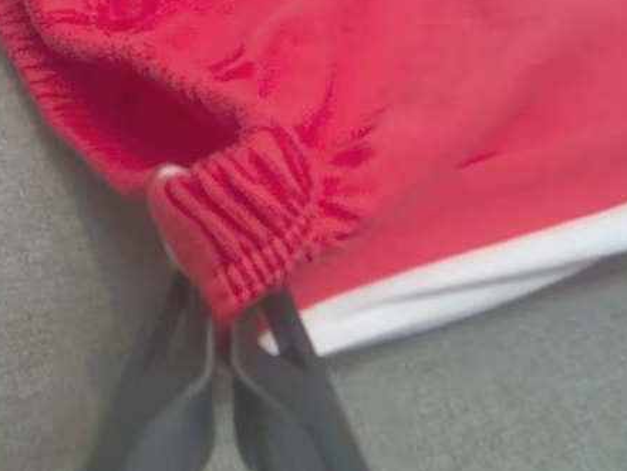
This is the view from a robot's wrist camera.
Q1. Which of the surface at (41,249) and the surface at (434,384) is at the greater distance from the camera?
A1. The surface at (434,384)

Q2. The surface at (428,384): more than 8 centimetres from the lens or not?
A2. Yes

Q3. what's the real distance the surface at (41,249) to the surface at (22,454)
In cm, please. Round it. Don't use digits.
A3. Four centimetres

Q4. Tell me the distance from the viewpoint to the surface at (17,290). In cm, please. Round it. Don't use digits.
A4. Twelve centimetres

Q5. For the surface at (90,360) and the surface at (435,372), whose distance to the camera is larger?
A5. The surface at (435,372)

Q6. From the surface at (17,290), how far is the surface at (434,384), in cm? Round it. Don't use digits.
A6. Ten centimetres

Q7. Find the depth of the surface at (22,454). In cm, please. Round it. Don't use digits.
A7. Eleven centimetres

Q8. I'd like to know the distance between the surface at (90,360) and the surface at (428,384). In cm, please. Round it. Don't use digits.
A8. Eight centimetres

